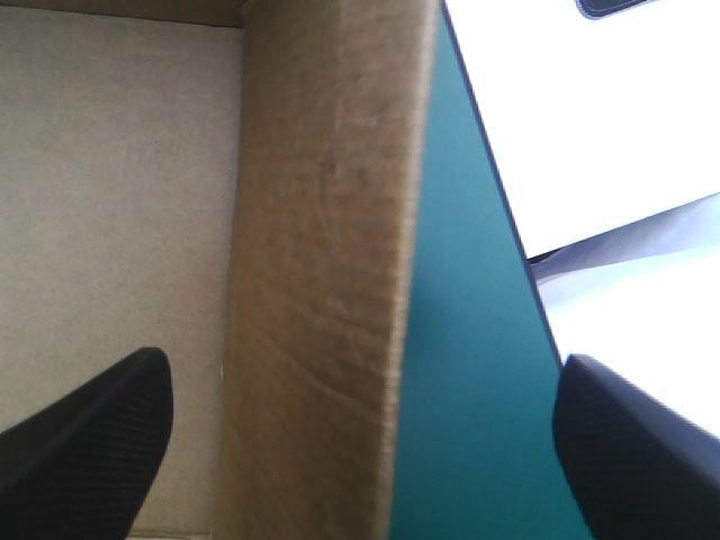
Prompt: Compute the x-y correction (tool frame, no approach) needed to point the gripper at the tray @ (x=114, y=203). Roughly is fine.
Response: left by 3 inches, then up by 1 inch

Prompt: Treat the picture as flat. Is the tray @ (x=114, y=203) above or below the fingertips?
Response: above

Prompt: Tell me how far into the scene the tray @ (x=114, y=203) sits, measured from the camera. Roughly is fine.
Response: about 8 inches

